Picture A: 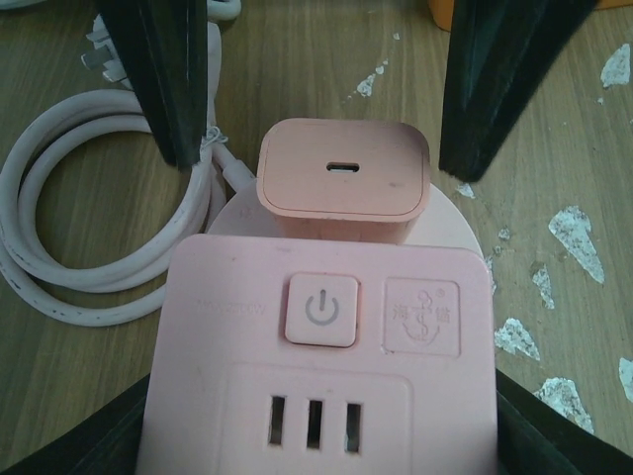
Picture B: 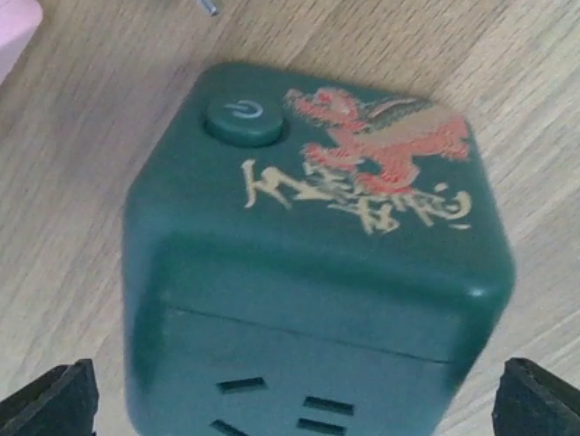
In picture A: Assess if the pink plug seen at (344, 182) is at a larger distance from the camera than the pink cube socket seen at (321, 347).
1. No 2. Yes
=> 2. Yes
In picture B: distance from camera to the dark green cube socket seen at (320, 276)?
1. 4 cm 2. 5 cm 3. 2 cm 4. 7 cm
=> 4. 7 cm
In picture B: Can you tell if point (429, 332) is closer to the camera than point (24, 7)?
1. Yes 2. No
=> 1. Yes
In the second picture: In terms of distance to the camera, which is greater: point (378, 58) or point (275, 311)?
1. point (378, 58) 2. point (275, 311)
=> 1. point (378, 58)
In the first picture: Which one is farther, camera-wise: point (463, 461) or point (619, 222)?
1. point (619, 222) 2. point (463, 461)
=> 1. point (619, 222)
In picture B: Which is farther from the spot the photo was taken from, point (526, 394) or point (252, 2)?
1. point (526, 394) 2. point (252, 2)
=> 2. point (252, 2)
